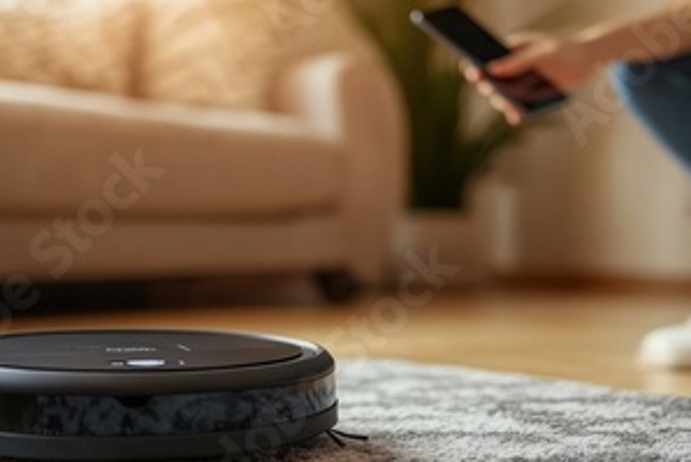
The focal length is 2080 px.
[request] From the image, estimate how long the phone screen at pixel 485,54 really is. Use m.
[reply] Roughly 0.173 m.
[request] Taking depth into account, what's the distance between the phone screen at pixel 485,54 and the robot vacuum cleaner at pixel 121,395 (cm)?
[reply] Best guess: 78.1 cm.
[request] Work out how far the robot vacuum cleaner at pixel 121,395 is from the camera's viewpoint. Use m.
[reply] I'd estimate 1.529 m.
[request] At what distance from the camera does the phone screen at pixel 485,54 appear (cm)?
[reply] I'd estimate 217.4 cm.
